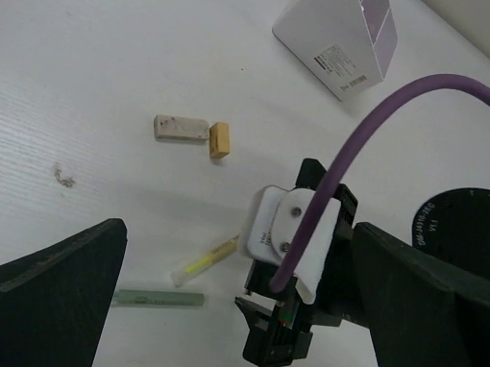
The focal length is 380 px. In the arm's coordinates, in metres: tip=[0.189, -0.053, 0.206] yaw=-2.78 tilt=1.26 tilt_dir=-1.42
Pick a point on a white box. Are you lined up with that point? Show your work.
White box: pixel (338, 29)
Where the gripper would land if lowered straight down: (113, 266)
Offset right in the image ≈ 0.204 m
Offset up in the image ≈ 0.277 m
Image right, in the arm's axes = (cos(yaw), sin(yaw)) = (cos(-2.78), sin(-2.78)) = (-0.935, -0.354)
Image up, in the arm's axes = (-sin(yaw), cos(yaw)) = (0.354, -0.935)
Move = offset right * image right + offset up * image up = 0.204 * (-0.935, -0.354) + 0.277 * (0.354, -0.935) = (-0.093, -0.331) m
New position = tip + move = (0.189, -0.053) + (-0.093, -0.331) = (0.096, -0.384) m
Length of the move = sqrt((-0.093)^2 + (-0.331)^2) = 0.344 m
Lined up (within 0.02 m)? 0.344 >= 0.02, so no
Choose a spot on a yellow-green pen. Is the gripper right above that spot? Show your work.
Yellow-green pen: pixel (195, 267)
Where the gripper would land if lowered straight down: (113, 266)
Offset right in the image ≈ 0.073 m
Offset up in the image ≈ 0.004 m
Image right, in the arm's axes = (cos(yaw), sin(yaw)) = (cos(-2.78), sin(-2.78)) = (-0.935, -0.354)
Image up, in the arm's axes = (-sin(yaw), cos(yaw)) = (0.354, -0.935)
Move = offset right * image right + offset up * image up = 0.073 * (-0.935, -0.354) + 0.004 * (0.354, -0.935) = (-0.067, -0.030) m
New position = tip + move = (0.189, -0.053) + (-0.067, -0.030) = (0.122, -0.083) m
Length of the move = sqrt((-0.067)^2 + (-0.030)^2) = 0.073 m
Lined up (within 0.02 m)? 0.073 >= 0.02, so no
